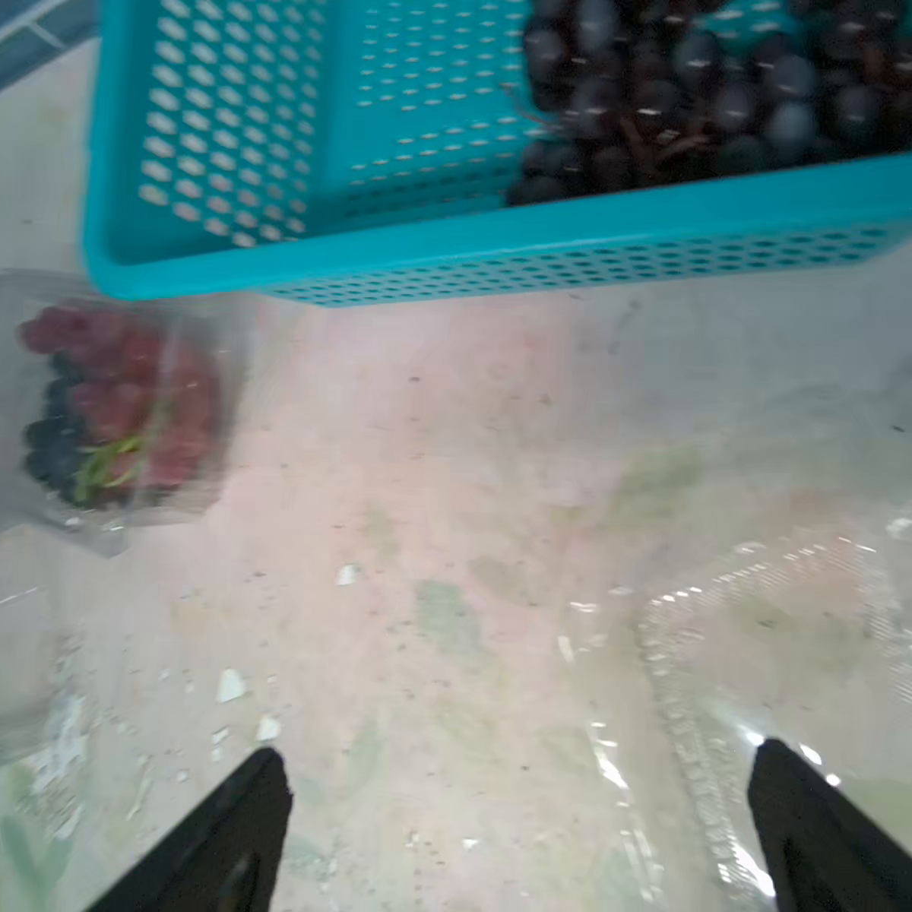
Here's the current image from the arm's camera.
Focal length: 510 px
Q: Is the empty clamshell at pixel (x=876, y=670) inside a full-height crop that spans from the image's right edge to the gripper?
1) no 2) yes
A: 2
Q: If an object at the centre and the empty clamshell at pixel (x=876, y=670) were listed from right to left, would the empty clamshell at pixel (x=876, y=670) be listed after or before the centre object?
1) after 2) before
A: 2
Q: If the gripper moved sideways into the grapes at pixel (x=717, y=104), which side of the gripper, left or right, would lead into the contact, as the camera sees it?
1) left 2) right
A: 2
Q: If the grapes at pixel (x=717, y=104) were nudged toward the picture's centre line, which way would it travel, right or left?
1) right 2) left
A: 2
